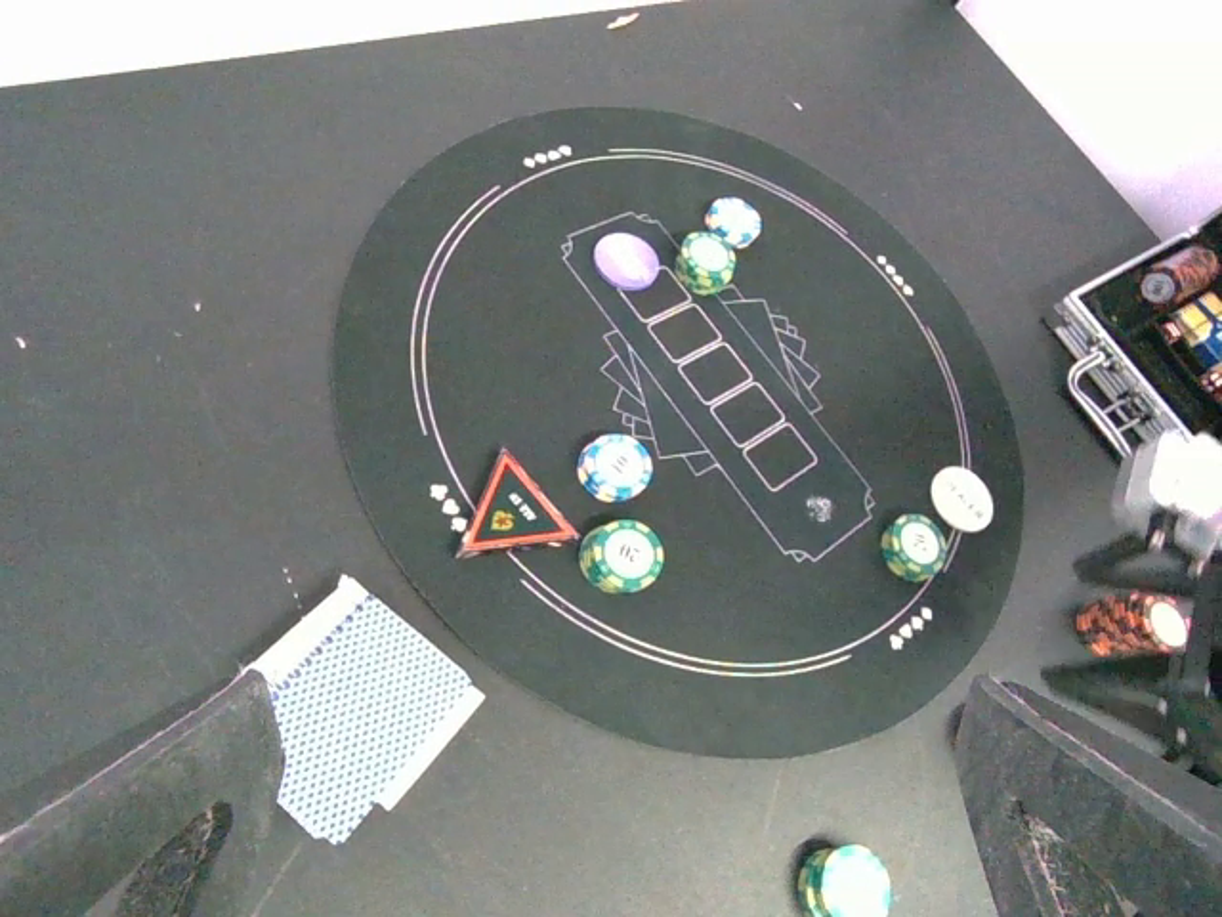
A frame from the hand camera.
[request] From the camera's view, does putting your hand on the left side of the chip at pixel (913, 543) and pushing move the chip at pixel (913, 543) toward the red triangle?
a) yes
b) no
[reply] b) no
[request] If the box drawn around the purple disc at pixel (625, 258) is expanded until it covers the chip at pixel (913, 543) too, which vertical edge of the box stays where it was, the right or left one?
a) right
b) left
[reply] b) left
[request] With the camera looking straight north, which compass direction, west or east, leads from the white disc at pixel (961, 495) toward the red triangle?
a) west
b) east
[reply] a) west
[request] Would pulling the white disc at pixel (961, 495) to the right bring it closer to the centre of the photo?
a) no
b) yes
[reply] a) no
